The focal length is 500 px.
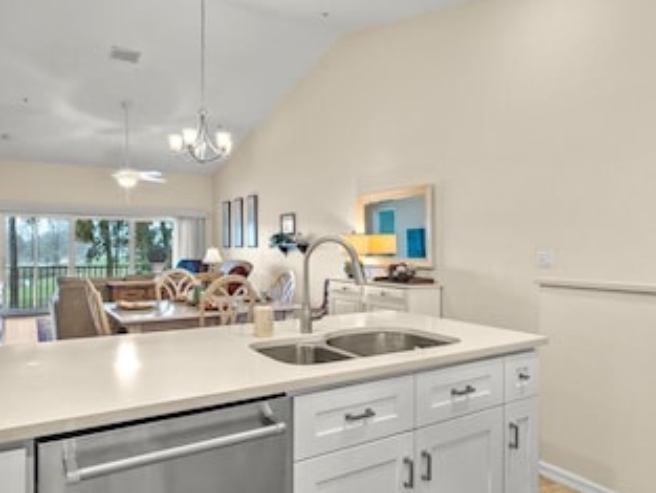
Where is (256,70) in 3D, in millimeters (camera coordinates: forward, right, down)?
(5946, -873, -2069)

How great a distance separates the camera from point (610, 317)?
2.74m

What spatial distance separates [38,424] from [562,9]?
3404 millimetres

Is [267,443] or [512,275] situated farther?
[512,275]

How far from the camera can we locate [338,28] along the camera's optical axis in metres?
4.88

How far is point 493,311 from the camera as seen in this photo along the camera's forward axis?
3.53 metres

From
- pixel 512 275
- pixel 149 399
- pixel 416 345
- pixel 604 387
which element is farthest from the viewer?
pixel 512 275

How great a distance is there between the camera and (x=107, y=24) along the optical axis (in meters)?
4.76

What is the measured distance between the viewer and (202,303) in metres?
3.66

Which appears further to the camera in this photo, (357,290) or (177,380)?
(357,290)

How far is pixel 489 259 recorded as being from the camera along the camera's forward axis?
11.7 ft

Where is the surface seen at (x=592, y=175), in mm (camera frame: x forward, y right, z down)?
(2974, 1476, -398)

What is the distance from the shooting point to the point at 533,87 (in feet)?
10.8

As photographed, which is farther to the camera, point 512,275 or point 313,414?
point 512,275

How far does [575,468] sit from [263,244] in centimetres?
512

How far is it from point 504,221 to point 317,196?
104 inches

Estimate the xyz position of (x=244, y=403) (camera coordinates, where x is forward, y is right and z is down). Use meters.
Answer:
(1.34, -0.23, 0.43)

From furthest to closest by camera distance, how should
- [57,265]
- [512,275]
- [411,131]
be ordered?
[57,265] → [411,131] → [512,275]

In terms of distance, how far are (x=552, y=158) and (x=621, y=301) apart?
3.15 ft

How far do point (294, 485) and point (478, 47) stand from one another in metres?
3.27

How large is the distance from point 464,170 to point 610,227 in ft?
3.75

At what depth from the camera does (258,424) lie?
1.35 m

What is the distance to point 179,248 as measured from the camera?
9.65 m
